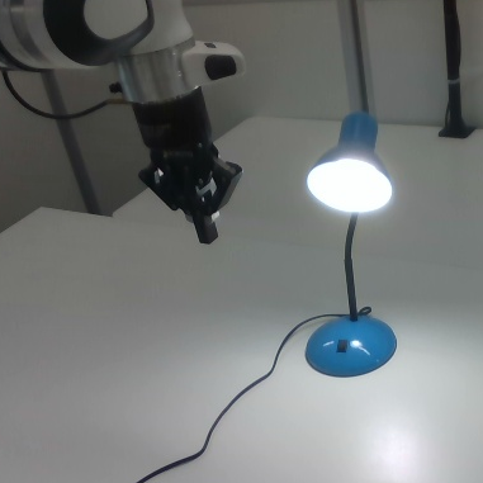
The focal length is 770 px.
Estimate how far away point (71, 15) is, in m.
0.657
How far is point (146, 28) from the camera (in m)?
0.724
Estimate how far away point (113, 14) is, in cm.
68.2
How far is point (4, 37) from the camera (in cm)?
69.2
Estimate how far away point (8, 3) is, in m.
0.673
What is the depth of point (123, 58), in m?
0.760
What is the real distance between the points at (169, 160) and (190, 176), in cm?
3.4
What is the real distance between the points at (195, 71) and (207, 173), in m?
0.111
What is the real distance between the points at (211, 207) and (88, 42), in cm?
23.7
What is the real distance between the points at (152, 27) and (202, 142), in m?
0.129
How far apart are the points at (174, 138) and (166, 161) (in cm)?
5.2
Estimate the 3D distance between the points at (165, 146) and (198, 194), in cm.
7.0
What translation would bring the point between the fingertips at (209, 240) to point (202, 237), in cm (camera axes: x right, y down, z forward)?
-0.7, -0.2, -1.2
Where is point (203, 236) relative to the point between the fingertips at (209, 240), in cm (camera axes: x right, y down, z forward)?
-0.5, -0.3, -1.5
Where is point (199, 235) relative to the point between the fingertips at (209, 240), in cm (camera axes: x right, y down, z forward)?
-0.9, -0.5, -1.3
